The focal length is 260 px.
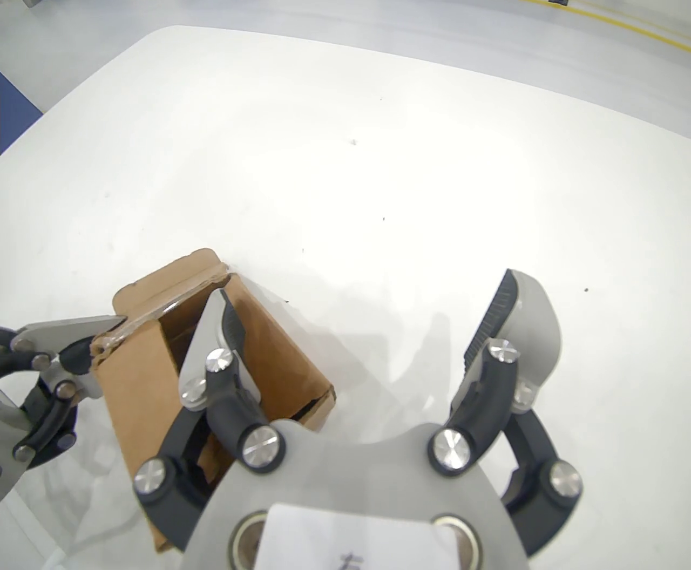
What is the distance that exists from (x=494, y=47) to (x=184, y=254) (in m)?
2.145

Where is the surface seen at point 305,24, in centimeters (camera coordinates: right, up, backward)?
(-35.7, 180.9, -177.2)

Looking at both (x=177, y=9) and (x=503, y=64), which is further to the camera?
(x=177, y=9)

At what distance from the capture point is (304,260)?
221mm

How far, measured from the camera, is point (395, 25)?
5.555 feet

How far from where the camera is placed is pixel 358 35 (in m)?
1.653

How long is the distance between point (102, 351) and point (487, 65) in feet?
6.652

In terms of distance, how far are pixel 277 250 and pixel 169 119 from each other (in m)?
0.267

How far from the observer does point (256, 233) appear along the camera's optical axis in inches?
9.27

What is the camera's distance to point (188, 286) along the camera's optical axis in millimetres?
148

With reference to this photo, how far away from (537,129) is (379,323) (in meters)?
0.278

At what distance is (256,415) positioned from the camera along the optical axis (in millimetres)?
70

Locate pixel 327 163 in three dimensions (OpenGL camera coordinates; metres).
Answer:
(-0.026, 0.115, -0.269)

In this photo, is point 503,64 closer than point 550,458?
No

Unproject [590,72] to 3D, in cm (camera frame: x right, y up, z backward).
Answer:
(136.5, 116.9, -139.1)

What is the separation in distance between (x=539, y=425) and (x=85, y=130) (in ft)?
1.838

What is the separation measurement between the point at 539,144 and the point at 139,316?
1.233 ft

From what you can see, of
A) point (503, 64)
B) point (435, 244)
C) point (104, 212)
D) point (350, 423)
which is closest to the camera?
point (350, 423)

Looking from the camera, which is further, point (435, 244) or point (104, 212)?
point (104, 212)

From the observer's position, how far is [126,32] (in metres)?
2.015

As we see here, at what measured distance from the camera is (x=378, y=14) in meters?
1.778

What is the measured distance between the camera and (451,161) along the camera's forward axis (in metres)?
0.262

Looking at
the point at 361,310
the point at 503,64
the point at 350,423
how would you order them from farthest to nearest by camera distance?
1. the point at 503,64
2. the point at 361,310
3. the point at 350,423
